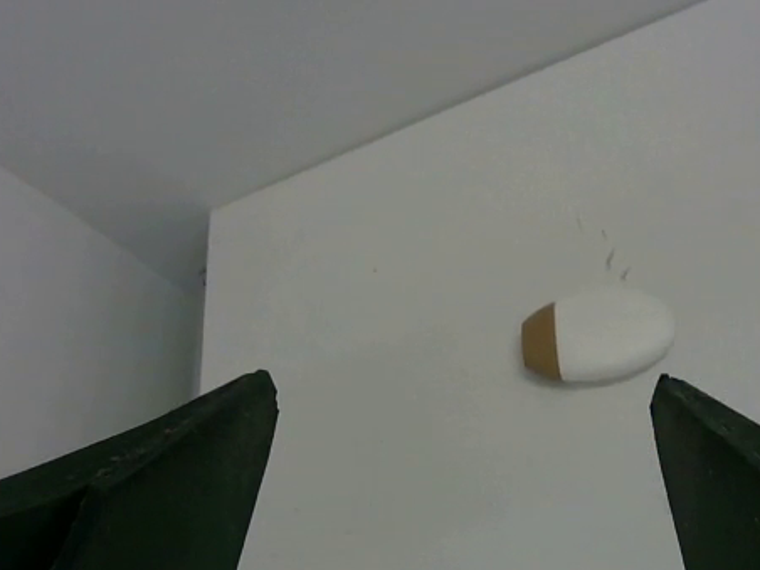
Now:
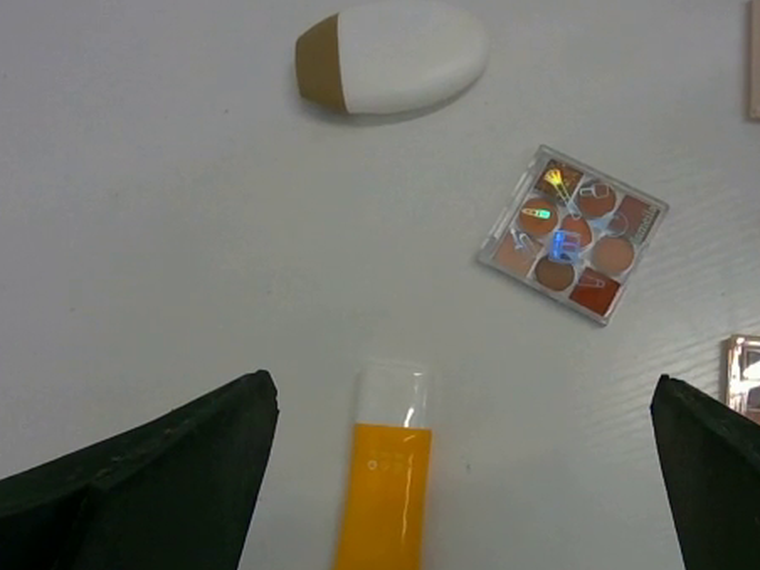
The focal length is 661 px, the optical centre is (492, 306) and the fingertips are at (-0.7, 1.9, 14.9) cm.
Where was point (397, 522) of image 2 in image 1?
out of view
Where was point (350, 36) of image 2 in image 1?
[564, 319]
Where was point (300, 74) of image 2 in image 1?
[524, 349]
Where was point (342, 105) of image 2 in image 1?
[557, 373]
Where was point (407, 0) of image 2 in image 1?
[609, 290]
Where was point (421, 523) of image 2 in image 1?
out of view
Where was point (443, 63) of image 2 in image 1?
[639, 340]
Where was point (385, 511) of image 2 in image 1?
out of view
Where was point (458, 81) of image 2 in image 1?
[651, 354]
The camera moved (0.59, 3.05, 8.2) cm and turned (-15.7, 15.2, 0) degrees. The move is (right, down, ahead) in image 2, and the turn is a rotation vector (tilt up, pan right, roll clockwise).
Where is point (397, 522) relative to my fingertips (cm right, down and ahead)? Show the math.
Same point in image 1: out of view, so can't triangulate
Depth ≈ 28.9 cm
Right of the camera = (x - centre x) × depth / focal length = (397 - 492) × 28.9 / 661 = -4.2 cm
Down from the camera = (y - centre y) × depth / focal length = (522 - 306) × 28.9 / 661 = 9.4 cm
Offset = (right, down, depth) - fingertips = (-4.2, 9.4, 28.9) - (-0.7, 1.9, 14.9) = (-3.5, 7.5, 14.0) cm
If I closed now, would that point be between the fingertips? no
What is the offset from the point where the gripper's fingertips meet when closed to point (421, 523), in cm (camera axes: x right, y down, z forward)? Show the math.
Same point in image 1: out of view, so can't triangulate
Depth ≈ 29.4 cm
Right of the camera = (x - centre x) × depth / focal length = (421 - 492) × 29.4 / 661 = -3.2 cm
Down from the camera = (y - centre y) × depth / focal length = (523 - 306) × 29.4 / 661 = 9.7 cm
Offset = (right, down, depth) - fingertips = (-3.2, 9.7, 29.4) - (-0.7, 1.9, 14.9) = (-2.5, 7.8, 14.5) cm
If I closed now, would that point be between the fingertips? no
